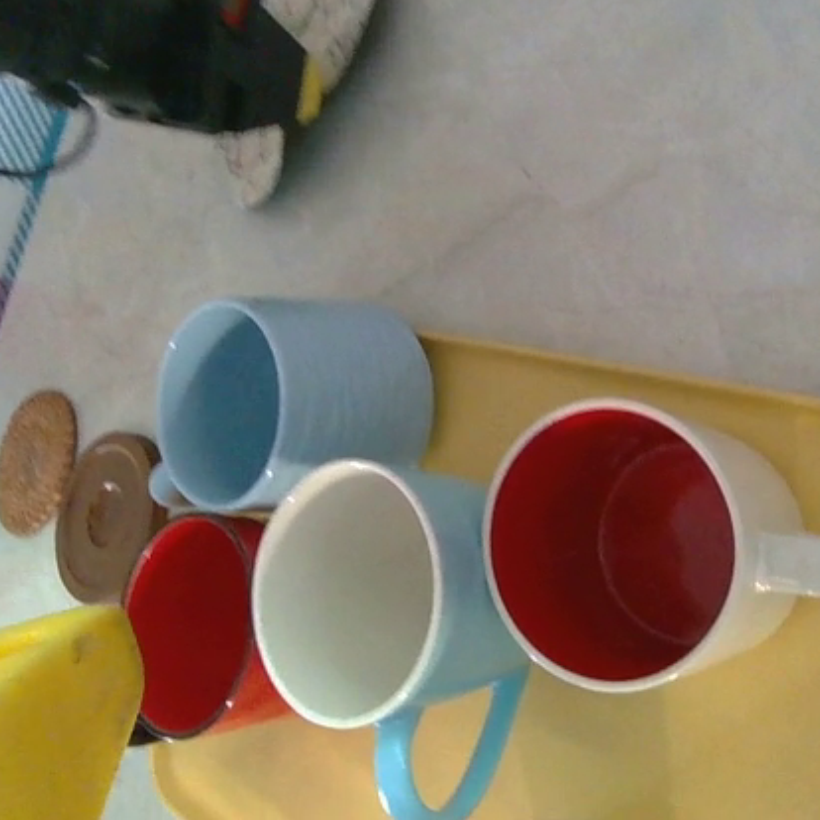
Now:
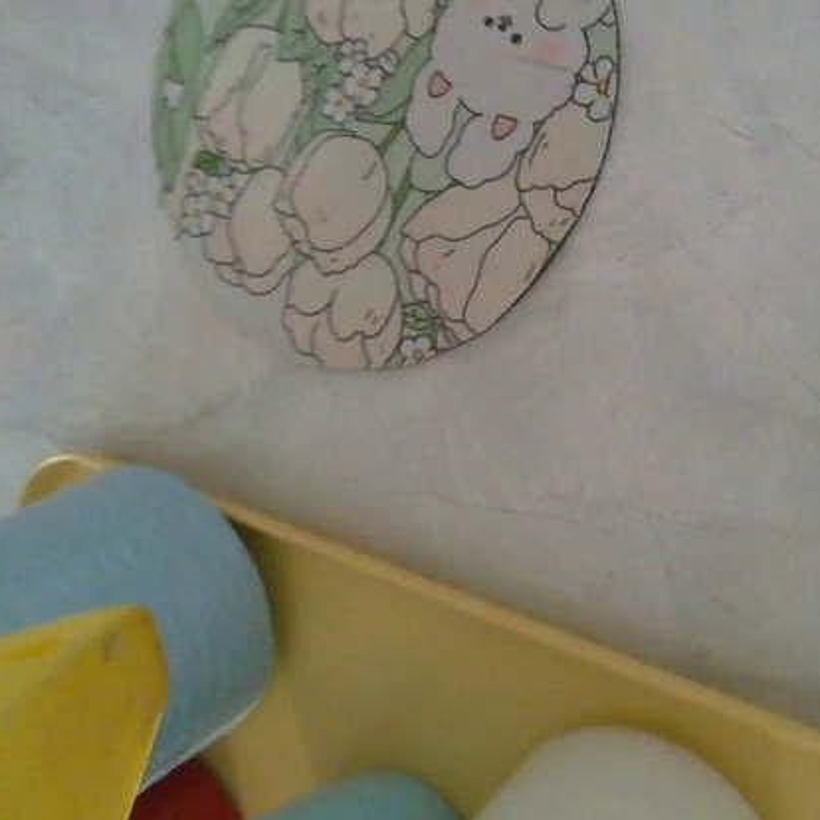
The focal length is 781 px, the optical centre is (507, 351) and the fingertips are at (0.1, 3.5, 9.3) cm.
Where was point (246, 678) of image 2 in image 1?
[402, 438]
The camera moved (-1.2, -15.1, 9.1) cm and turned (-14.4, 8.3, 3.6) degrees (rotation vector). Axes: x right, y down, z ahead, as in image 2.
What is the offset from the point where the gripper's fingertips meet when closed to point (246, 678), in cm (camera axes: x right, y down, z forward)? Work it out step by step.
Match in image 1: (402, 438)
Lens distortion: small
With the camera's turn undone = (402, 438) rotated by (14.4, -8.3, -3.6) degrees = (282, 250)
Parallax in y = 250 - 678 = -428 px
Pixels from centre = 250 - 351 = -101 px
Depth = (focal length * move down - pixels from centre * move ahead) / parallax = (781 * (-15.1) - (-101) * 9.1) / (-428) = (-11793.1 - (-919.1)) / (-428) = -10874 / (-428) = 25.4 cm
Right of the camera = (x - centre x) * depth / focal length = (246 - 507) * 25.4 / 781 = -8.5 cm
Down from the camera = (y - centre y) * depth / focal length = (678 - 351) * 25.4 / 781 = 10.6 cm
Offset = (right, down, depth) - fingertips = (-8.5, 10.6, 25.4) - (0.1, 3.5, 9.3) = (-8.6, 7.1, 16.1) cm
If I closed now, would that point be between the fingertips? no
